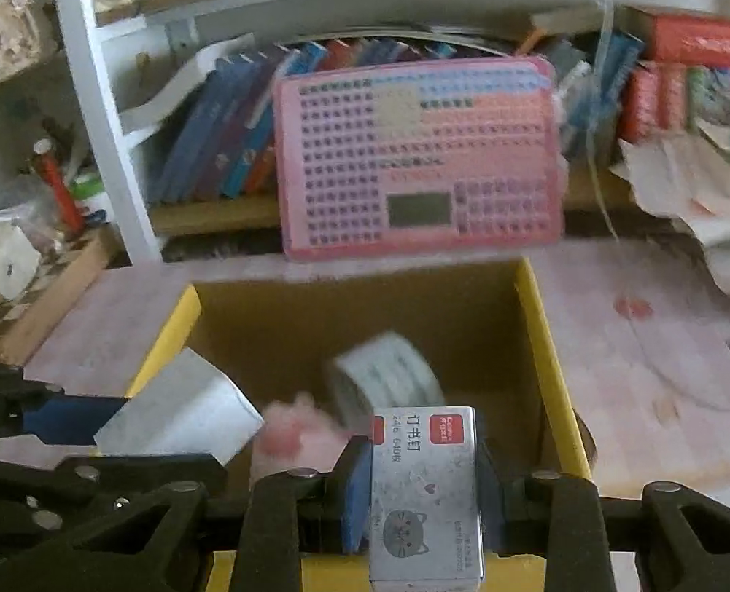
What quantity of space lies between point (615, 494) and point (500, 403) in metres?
0.114

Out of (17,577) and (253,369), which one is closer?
(17,577)

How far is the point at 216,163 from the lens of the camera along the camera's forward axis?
70.5cm

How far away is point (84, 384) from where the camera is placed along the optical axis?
0.498m

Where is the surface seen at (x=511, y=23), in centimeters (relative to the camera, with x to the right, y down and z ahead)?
(19.1, -37.5, 66.0)

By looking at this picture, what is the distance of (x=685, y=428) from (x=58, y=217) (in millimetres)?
799

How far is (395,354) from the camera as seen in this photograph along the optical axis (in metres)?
0.338

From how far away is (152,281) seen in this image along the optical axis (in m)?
0.652

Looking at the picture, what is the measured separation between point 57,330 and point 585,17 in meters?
0.765

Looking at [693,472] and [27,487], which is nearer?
[27,487]

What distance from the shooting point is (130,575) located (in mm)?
58

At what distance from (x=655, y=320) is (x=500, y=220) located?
0.681 ft

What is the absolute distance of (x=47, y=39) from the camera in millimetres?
566

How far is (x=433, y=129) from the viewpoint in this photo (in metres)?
0.584

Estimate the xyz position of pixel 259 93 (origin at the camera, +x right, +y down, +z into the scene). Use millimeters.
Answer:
(-136, -255, 648)

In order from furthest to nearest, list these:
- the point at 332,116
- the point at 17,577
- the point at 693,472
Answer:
the point at 332,116 > the point at 693,472 > the point at 17,577

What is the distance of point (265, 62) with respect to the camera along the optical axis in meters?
0.627

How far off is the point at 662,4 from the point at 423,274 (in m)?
0.659

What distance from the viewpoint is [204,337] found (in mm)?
392

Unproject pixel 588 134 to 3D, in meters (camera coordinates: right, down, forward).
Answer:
(0.267, -0.200, 0.602)

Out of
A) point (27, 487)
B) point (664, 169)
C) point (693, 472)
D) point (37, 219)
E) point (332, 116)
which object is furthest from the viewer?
point (37, 219)

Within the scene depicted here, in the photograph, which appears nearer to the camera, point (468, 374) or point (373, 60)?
point (468, 374)

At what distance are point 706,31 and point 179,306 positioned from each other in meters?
0.679
